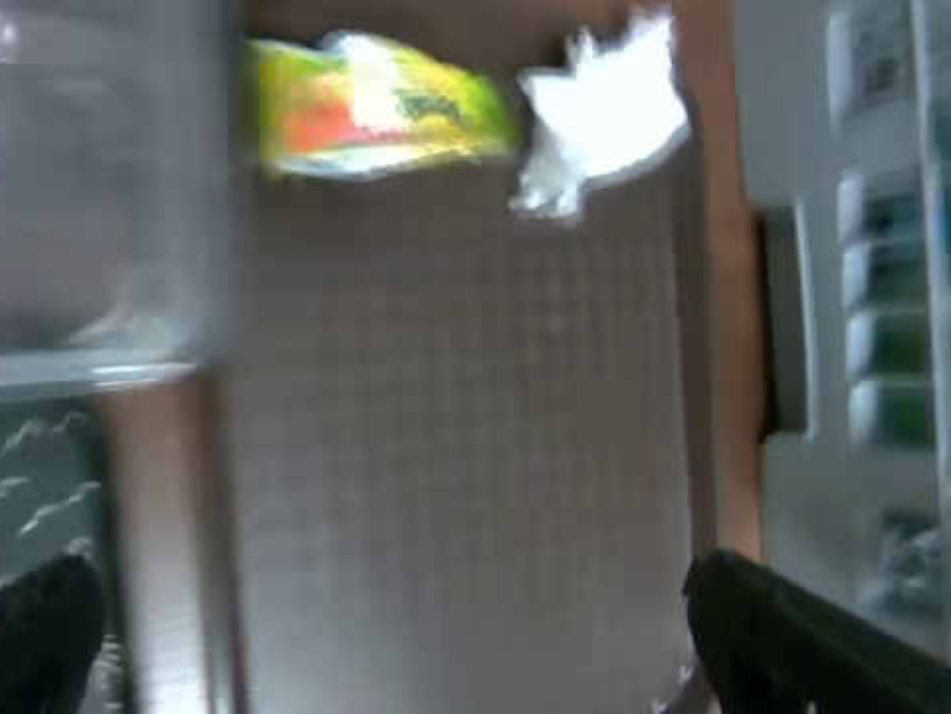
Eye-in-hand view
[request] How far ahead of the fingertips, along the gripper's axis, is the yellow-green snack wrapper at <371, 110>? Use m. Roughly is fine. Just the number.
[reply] 0.24
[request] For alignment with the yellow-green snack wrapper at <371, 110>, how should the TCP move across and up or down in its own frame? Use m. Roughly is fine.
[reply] 0.01 to the left / 0.04 up
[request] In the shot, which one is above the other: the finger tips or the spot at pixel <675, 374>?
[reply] the spot at pixel <675, 374>
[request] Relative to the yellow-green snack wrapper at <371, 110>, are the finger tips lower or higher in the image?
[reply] lower
